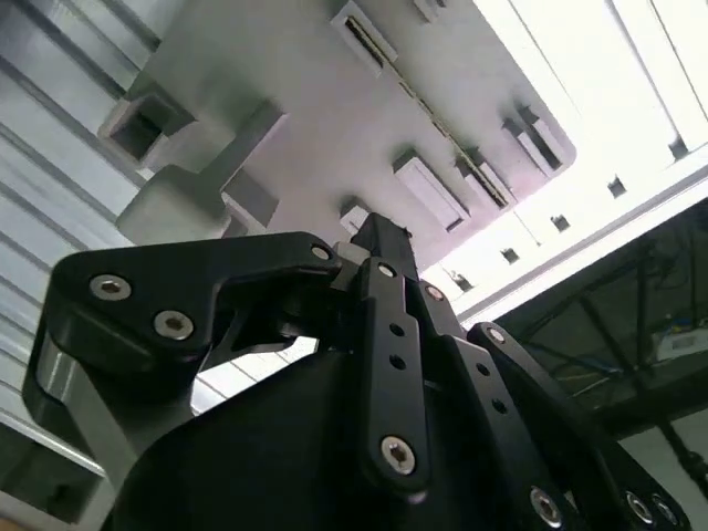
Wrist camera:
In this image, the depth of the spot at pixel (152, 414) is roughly 7 cm.
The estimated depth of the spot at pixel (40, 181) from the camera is 30 cm.
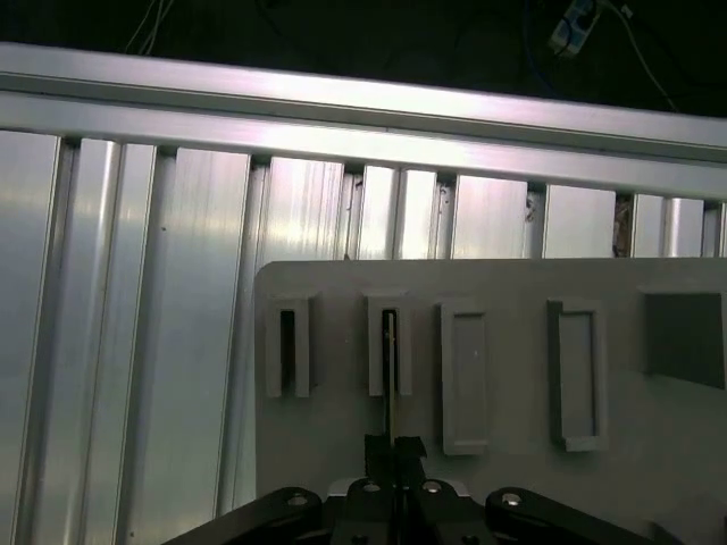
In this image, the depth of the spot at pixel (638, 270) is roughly 19 cm.
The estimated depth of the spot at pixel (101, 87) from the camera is 19 cm.
